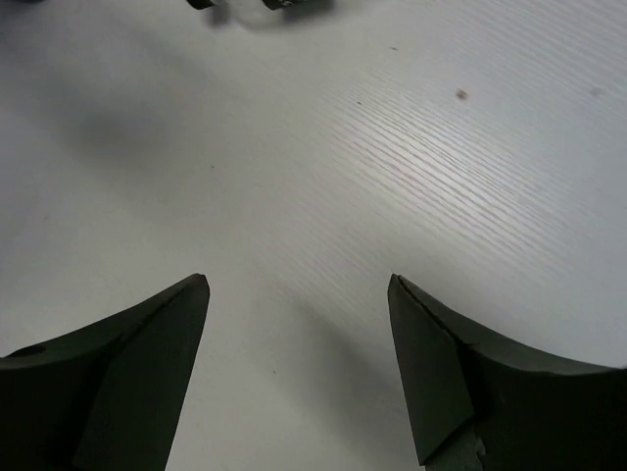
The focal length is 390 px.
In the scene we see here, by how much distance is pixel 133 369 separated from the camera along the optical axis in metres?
0.09

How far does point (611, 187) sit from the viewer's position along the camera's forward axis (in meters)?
0.21

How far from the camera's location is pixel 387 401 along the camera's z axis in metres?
0.26

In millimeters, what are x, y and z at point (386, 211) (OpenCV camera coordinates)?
(49, -20, 257)

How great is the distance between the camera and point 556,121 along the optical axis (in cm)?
22.4

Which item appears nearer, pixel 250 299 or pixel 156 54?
pixel 250 299

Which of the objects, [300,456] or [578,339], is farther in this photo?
[300,456]

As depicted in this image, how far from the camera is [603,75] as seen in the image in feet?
0.71

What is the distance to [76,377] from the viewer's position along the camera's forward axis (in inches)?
2.70

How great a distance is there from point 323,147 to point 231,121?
0.08m

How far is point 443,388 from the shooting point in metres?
0.09

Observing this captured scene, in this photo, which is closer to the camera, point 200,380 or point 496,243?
point 496,243

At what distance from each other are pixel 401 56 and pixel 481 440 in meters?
0.24

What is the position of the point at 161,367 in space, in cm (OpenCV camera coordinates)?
(-4.3, 3.5, 10.6)

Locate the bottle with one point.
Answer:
(265, 5)

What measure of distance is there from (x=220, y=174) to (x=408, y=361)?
0.732ft

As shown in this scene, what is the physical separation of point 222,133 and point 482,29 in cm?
19.3

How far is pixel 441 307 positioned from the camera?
0.361 feet
